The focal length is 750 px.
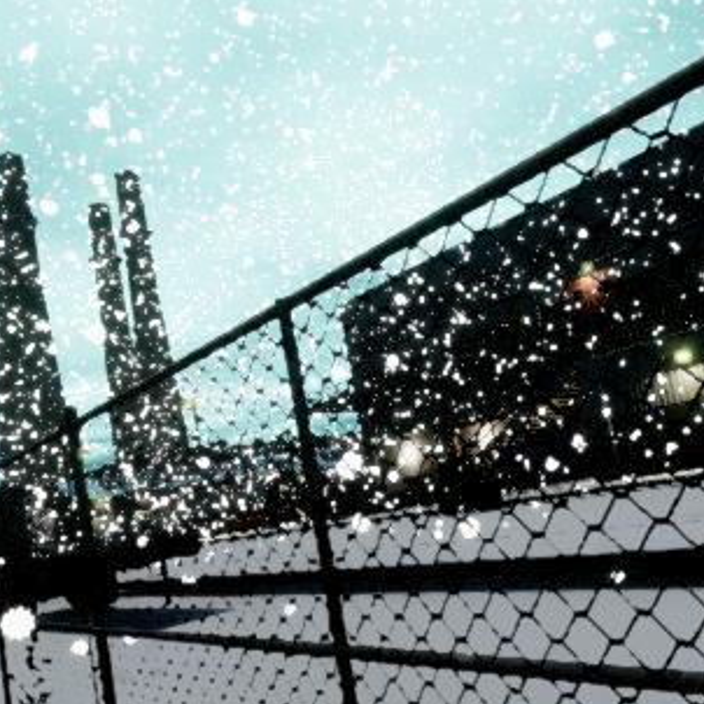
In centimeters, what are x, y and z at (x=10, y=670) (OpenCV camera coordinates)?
(-479, 454, 1044)

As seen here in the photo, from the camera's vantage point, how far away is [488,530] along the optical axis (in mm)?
19482

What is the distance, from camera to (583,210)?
39.0m

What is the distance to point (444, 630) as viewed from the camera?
8755mm

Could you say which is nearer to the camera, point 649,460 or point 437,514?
point 649,460

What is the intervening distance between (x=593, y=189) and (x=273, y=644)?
39.5m

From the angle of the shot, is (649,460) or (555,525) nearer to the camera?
(649,460)

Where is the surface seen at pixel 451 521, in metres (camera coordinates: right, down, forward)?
(3.64, 6.23, 26.37)

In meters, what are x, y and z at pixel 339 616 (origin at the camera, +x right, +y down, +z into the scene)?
(-0.03, 0.77, 2.10)

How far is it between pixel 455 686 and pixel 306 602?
7.62m

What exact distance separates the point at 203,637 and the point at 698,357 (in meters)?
26.8

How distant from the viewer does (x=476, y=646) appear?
7624 millimetres

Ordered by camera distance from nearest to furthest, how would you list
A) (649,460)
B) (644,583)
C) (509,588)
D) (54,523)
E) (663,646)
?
(649,460), (663,646), (644,583), (509,588), (54,523)

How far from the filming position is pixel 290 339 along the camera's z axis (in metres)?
2.26

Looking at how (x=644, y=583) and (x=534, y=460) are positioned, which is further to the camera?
(x=534, y=460)

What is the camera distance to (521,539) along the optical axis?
13.0 metres

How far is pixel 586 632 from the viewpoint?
288 inches

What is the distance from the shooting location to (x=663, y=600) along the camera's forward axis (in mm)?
8145

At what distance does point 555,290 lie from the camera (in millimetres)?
40377

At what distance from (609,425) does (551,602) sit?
20.9 metres

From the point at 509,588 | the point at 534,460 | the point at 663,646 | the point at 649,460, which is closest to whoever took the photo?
the point at 649,460

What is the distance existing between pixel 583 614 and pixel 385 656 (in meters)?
0.68

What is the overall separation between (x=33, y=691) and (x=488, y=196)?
887 cm
